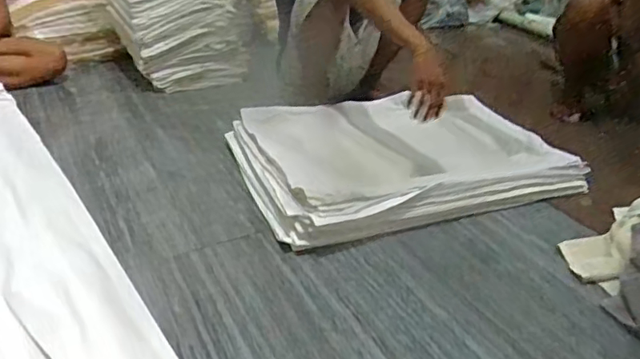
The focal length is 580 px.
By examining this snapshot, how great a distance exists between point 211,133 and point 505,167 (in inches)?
33.99

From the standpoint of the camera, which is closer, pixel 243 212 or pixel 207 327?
pixel 207 327

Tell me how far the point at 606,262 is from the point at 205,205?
34.19 inches

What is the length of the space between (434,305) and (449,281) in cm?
8.1

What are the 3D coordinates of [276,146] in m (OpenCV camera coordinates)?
(-0.108, -0.082, 1.448)

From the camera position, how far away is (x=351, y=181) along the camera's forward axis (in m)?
1.378

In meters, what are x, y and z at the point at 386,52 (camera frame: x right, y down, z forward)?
(0.207, -0.396, 1.808)

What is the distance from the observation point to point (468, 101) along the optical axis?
5.905ft

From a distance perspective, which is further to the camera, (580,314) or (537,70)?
(537,70)

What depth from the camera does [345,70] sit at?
5.908 ft

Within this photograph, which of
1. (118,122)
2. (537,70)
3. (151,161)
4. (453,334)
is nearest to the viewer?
(453,334)

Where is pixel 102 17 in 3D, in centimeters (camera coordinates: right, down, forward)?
(-85.9, -63.7, 228.8)

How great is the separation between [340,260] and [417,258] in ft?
0.539

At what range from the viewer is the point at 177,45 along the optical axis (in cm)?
196.7

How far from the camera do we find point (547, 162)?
1501 millimetres

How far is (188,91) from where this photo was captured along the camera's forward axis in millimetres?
2062

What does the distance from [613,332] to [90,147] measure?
136.3cm

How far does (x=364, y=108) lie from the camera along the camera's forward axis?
5.691 ft

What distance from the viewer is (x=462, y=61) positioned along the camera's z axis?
2857mm

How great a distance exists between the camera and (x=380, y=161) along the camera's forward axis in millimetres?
1522

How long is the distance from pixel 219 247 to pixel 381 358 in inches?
17.16

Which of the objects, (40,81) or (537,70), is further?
(537,70)

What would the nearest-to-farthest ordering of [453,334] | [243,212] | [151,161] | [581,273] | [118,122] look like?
[453,334]
[581,273]
[243,212]
[151,161]
[118,122]
